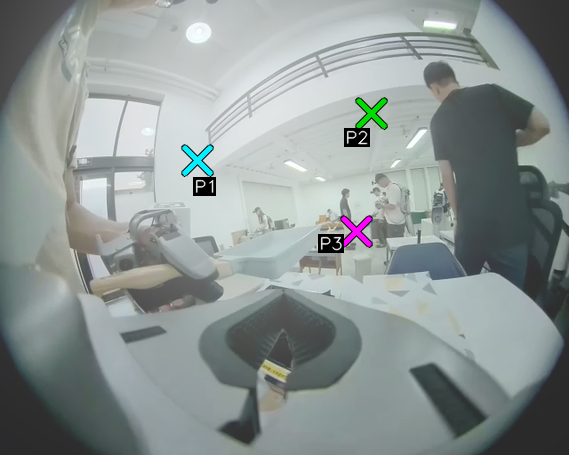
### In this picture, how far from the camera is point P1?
2.71 m

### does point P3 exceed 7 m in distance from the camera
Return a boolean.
False

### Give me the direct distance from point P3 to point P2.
3.96 m

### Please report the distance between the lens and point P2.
1.67 m

